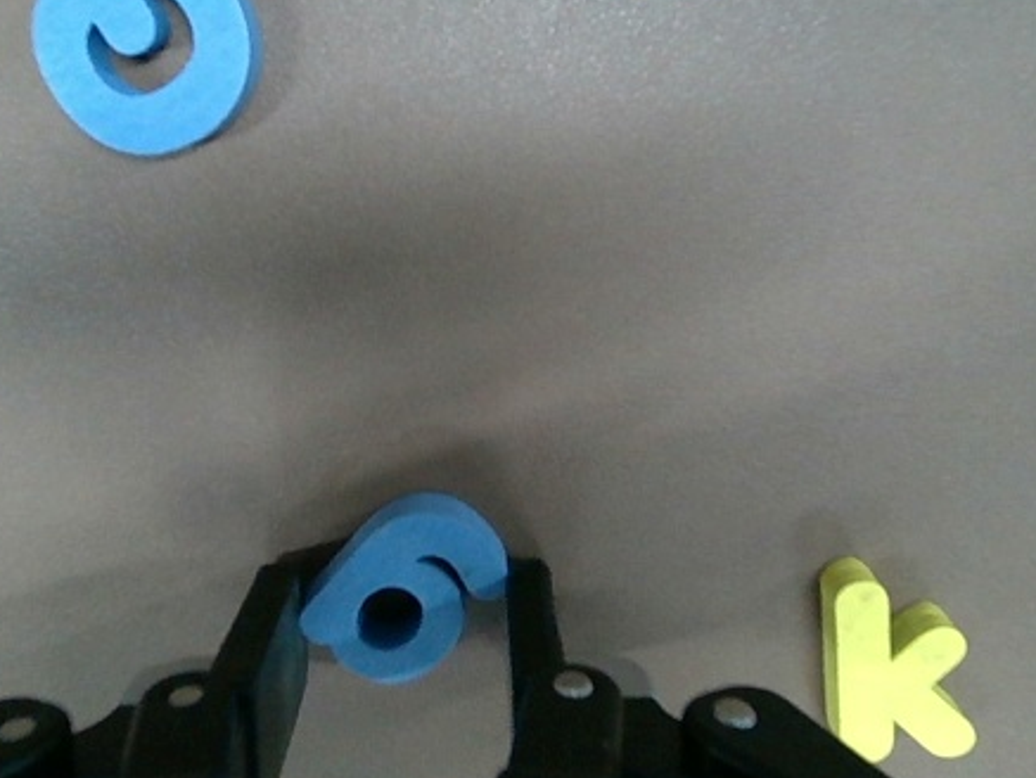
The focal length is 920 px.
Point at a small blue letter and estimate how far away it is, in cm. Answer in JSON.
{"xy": [96, 1], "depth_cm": 13.0}
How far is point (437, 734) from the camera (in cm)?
15.8
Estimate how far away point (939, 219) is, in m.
0.14
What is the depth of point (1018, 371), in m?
0.14
